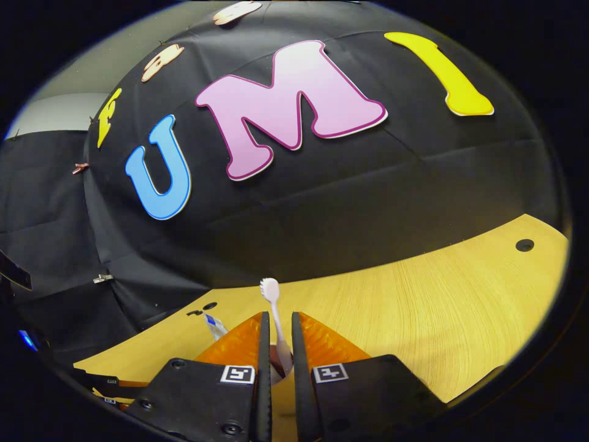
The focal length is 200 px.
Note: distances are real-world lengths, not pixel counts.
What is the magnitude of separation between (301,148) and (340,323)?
13.97 inches

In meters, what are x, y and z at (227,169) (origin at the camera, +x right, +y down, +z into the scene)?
(-0.143, -0.129, 0.401)

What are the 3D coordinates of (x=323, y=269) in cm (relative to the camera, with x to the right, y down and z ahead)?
(7.1, 13.1, 45.3)

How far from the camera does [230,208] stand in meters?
0.445

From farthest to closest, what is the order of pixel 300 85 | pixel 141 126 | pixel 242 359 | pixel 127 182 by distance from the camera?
pixel 127 182
pixel 141 126
pixel 300 85
pixel 242 359

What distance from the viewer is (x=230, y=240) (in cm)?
49.0

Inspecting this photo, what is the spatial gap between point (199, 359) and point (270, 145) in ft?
1.266

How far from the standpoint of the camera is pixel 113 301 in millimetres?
562

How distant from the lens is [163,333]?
0.375 meters

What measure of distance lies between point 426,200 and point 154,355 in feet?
2.289

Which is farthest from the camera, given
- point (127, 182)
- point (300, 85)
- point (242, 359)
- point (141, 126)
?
point (127, 182)

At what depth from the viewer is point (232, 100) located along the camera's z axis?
337mm

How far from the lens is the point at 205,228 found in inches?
19.39

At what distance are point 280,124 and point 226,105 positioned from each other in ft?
0.470

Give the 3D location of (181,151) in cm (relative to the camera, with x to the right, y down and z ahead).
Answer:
(-28.1, -20.7, 41.5)

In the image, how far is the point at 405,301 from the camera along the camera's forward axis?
252 mm

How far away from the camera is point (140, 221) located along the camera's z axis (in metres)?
0.547

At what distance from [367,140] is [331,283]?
0.346 metres

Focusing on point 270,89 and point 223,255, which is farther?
point 223,255

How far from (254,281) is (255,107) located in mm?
512

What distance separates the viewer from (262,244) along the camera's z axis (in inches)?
18.38

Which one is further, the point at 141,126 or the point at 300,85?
the point at 141,126
